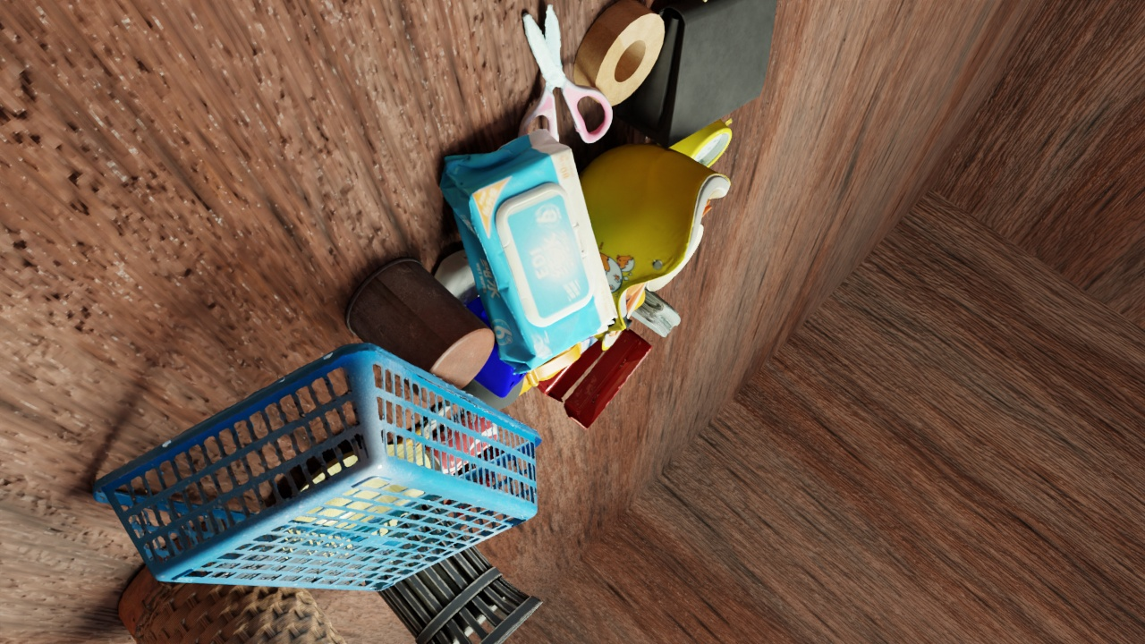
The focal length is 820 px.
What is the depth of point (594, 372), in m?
1.134
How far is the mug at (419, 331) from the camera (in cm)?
75.2
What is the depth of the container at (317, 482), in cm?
73.7
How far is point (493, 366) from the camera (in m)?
0.871
